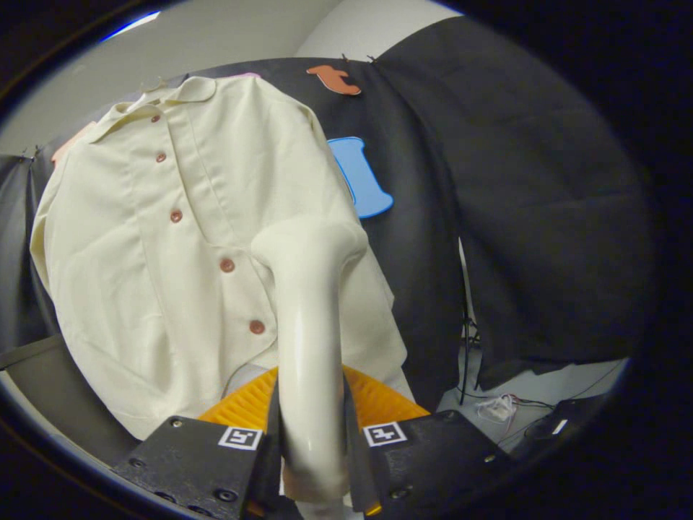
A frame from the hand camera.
A string stretched from pixel (388, 161) to pixel (198, 327) would measure 74.7cm.
From the lens, pixel (357, 387) is about 10.9cm away.
The depth at pixel (388, 161) is 71.3cm.
Judging by eye, pixel (170, 405) is 14.9cm from the camera.
From the viewpoint of this photo, pixel (198, 327) is 18.8cm away.
Of the two, pixel (434, 158) and pixel (320, 193), the one nearest the camera is pixel (320, 193).
